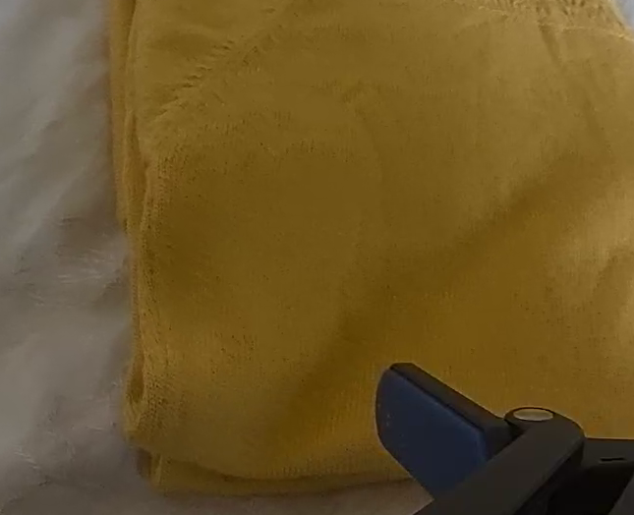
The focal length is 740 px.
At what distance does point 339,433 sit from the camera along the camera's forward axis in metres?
0.195

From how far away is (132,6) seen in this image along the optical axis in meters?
0.279

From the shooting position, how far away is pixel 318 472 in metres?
0.191

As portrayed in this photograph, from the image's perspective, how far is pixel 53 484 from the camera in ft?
0.607

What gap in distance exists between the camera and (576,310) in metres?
0.218

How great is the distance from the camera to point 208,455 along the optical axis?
187 mm

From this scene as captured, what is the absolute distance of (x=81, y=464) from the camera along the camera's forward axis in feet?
0.620

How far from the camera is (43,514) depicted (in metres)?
0.180

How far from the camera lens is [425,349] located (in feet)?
0.692

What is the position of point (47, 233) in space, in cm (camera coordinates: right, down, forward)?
(-8.6, -0.7, 22.5)
